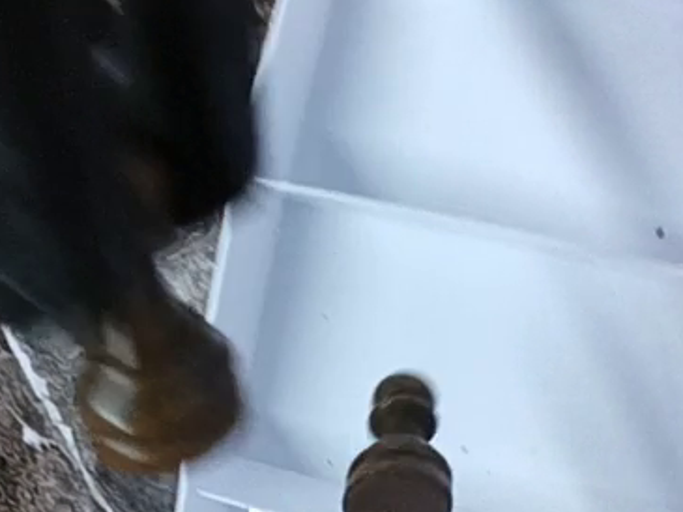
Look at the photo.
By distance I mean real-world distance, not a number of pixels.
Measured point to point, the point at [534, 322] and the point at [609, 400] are 3.2 centimetres apart.
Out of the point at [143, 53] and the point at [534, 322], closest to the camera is the point at [143, 53].
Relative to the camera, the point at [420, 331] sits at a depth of 17.6 centimetres.
